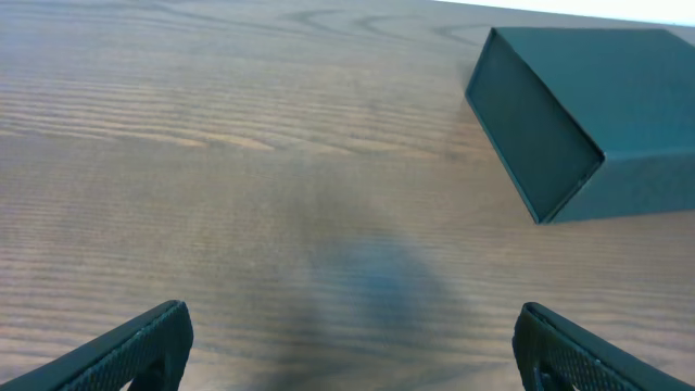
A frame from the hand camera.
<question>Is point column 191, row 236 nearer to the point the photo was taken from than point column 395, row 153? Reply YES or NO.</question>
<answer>YES</answer>
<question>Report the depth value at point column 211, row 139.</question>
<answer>Around 32.1 centimetres</answer>
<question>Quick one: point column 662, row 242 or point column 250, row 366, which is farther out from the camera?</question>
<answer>Point column 662, row 242</answer>
